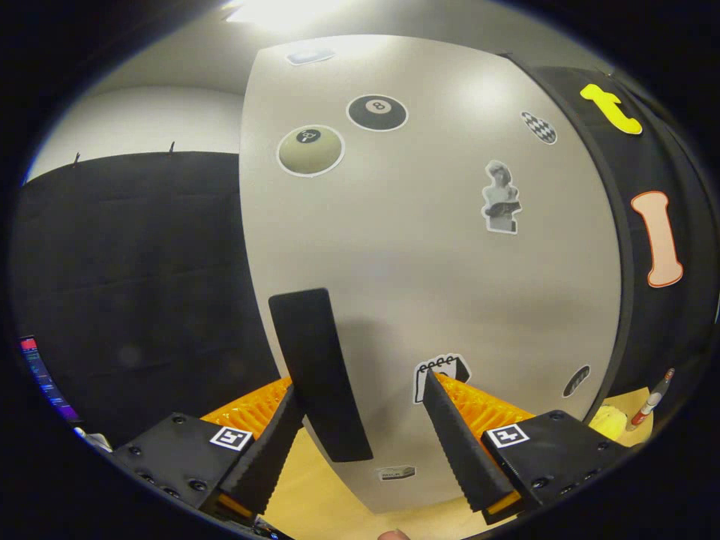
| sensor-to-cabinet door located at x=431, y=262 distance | 6.2in |
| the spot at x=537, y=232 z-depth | 6.4in |
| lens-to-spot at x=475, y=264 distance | 6.2in |
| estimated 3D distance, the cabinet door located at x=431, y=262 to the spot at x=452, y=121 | 5.7in |
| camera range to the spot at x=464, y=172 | 6.3in |
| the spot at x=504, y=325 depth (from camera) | 6.2in |
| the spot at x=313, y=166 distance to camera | 6.1in |
